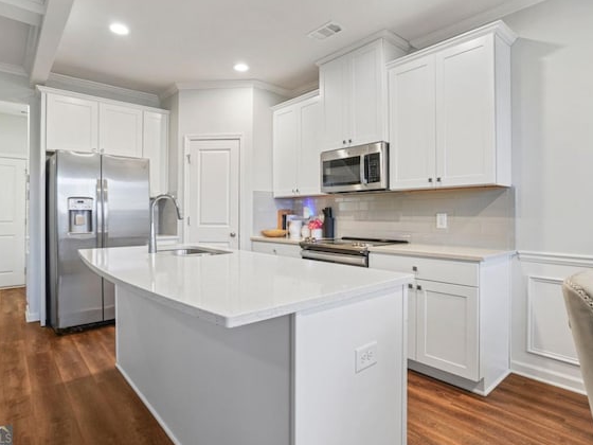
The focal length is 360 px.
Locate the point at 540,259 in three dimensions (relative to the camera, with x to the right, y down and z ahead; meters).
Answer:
(1.67, 0.25, 2.53)

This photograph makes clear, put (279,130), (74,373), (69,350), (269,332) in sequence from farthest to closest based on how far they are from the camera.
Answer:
(279,130)
(69,350)
(74,373)
(269,332)

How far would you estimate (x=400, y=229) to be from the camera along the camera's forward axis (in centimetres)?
330

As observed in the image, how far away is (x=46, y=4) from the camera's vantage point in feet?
7.76

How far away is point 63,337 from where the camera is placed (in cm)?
330

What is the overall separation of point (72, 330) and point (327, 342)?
337 cm

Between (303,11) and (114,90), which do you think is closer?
(303,11)

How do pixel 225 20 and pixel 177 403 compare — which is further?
pixel 225 20

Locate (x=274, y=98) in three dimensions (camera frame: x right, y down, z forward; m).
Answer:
(-0.26, -1.49, 4.32)

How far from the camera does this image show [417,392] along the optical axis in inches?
91.7

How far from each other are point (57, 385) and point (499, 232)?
129 inches

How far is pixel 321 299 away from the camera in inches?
42.9

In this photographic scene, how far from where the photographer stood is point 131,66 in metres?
3.66

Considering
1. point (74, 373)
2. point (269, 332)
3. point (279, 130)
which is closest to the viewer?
point (269, 332)

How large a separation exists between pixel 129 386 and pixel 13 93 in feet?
10.9

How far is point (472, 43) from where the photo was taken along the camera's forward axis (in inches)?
99.3

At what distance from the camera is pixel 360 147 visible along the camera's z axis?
126 inches

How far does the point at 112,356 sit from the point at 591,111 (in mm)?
3833

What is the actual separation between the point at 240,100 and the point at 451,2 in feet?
7.57

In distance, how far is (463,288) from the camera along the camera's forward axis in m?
2.29

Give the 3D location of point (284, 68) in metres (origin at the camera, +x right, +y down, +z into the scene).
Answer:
(-0.13, -1.62, 3.78)

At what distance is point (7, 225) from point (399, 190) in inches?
223
